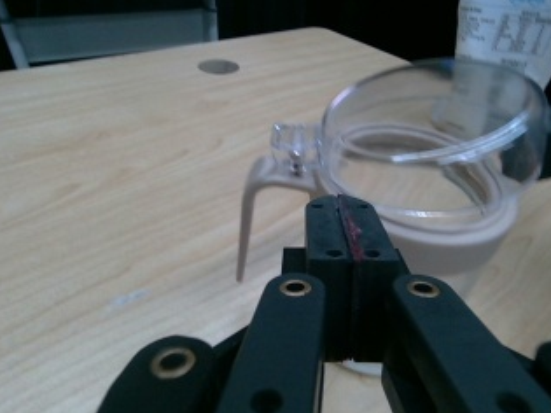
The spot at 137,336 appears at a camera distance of 18.9 centimeters.
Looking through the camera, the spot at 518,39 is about 28.9 centimeters away.
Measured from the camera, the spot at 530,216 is 27.7 centimeters away.
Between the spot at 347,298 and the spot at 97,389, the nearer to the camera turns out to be the spot at 347,298.
